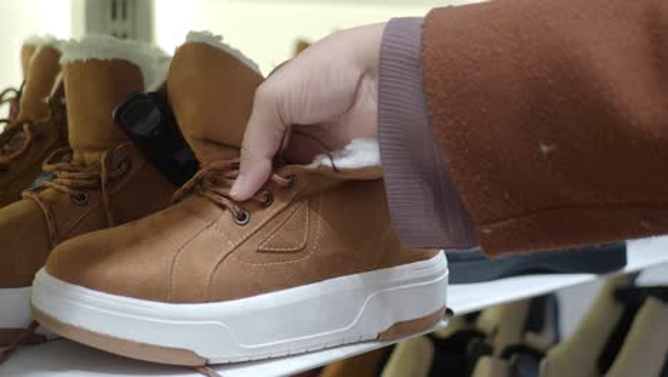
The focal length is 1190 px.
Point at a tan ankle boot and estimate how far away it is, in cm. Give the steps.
Location: (244, 249)
Endpoints: (47, 263), (438, 252)
Apparent size = √((438 − 47)² + (263 − 252)²) = 391 px
Actual size ≈ 26.0 cm
Distance = focal length × actual size / apparent size = 1190 × 26.0 / 391 = 79.1 cm
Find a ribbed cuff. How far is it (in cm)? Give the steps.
Location: (416, 149)
Endpoints: (390, 20), (436, 246)
Apparent size = √((436 − 390)² + (246 − 20)²) = 231 px
Actual size ≈ 13.8 cm
Distance = focal length × actual size / apparent size = 1190 × 13.8 / 231 = 71.1 cm
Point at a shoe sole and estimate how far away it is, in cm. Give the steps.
Location: (250, 316)
Endpoints: (42, 324), (444, 304)
Apparent size = √((444 − 42)² + (324 − 304)²) = 402 px
Actual size ≈ 26.2 cm
Distance = focal length × actual size / apparent size = 1190 × 26.2 / 402 = 77.6 cm
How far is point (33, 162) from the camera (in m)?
0.92
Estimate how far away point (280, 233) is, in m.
0.79
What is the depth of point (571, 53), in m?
0.66
